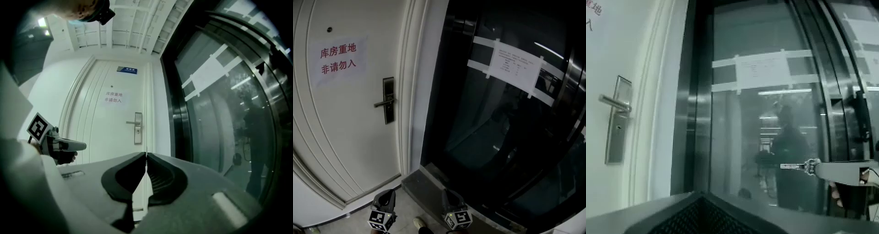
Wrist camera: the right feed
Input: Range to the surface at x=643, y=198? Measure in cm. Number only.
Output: 46.6
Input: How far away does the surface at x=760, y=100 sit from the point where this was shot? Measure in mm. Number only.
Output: 858
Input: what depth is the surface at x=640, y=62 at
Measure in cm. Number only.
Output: 54.0
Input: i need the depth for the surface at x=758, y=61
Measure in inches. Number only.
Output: 36.3
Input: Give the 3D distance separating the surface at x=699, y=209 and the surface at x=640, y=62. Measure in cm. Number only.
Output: 66.1
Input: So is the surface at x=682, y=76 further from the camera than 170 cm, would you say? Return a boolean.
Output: False
